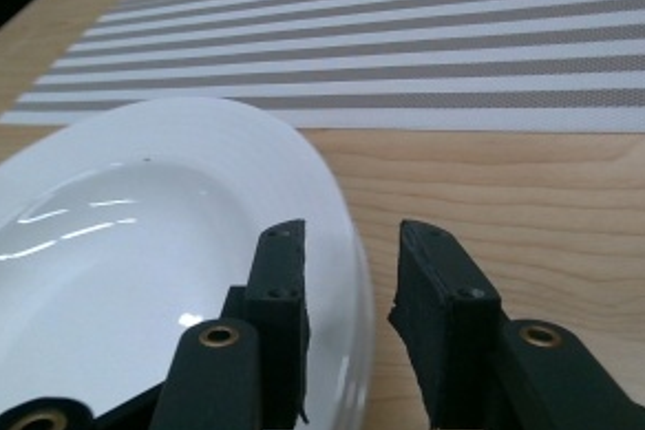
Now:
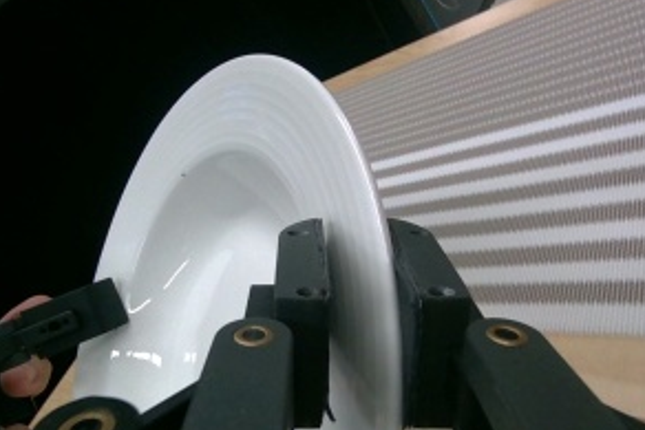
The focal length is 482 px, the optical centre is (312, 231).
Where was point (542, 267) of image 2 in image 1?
[344, 84]
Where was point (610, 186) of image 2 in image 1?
[412, 28]
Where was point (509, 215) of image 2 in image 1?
[329, 45]
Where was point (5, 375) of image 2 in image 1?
out of view
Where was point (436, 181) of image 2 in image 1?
[274, 17]
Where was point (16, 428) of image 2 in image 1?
out of view
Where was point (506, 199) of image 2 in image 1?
[330, 34]
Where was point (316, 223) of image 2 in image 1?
moved
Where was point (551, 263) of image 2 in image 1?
[352, 81]
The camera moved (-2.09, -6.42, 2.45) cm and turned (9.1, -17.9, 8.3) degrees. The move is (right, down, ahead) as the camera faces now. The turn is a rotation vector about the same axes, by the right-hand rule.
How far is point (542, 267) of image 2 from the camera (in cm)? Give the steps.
Match in image 1: (344, 84)
Lens distortion: small
Without the rotation = (344, 84) rotated by (-9.1, 17.9, -8.3) degrees = (482, 144)
Parallax in y = 144 - 267 = -123 px
Pixels from centre = 144 - 231 = -87 px
Depth = (focal length * move down - pixels from centre * move ahead) / parallax = (482 * (-6.42) - (-87) * 2.45) / (-123) = (-3094.44 - (-213.15)) / (-123) = -2881.29 / (-123) = 23.4 cm
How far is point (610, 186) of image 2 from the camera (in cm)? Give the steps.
Match in image 1: (412, 28)
Lens distortion: small
Without the rotation = (412, 28) rotated by (-9.1, 17.9, -8.3) degrees = (546, 73)
Parallax in y = 73 - 186 = -113 px
Pixels from centre = 73 - 231 = -158 px
Depth = (focal length * move down - pixels from centre * move ahead) / parallax = (482 * (-6.42) - (-158) * 2.45) / (-113) = (-3094.44 - (-387.1)) / (-113) = -2707.34 / (-113) = 24.0 cm
